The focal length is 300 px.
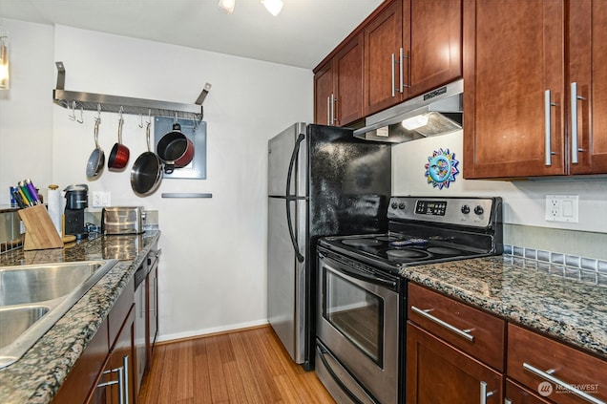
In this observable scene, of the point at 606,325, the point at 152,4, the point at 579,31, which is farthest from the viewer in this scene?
the point at 152,4

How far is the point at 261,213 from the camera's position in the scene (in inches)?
107

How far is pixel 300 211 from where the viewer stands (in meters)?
2.00

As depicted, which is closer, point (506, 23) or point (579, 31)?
point (579, 31)

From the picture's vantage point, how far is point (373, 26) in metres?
1.96

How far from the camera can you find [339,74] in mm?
2394

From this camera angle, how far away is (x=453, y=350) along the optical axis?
1014 millimetres

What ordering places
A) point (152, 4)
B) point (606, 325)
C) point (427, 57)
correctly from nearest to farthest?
point (606, 325), point (427, 57), point (152, 4)

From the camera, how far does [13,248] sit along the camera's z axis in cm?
157

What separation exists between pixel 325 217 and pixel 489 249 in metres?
0.96

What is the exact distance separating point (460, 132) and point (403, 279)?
103 cm

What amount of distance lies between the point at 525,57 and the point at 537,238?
0.81m

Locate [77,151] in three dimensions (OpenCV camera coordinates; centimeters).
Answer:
(-168, -38, 221)

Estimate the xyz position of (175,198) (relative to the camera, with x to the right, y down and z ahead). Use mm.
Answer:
(-1055, -32, 2437)

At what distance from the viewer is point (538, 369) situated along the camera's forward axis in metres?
0.77

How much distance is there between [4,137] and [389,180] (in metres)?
2.74

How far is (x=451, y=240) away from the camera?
170 centimetres

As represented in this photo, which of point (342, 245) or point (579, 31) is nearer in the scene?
point (579, 31)

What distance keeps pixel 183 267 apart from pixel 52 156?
4.13 ft

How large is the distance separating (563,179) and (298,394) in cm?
180

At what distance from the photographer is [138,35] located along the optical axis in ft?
7.50

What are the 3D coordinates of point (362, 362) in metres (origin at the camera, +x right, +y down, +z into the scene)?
(0.29, 0.79, 1.46)

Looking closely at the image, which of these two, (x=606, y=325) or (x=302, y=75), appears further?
(x=302, y=75)
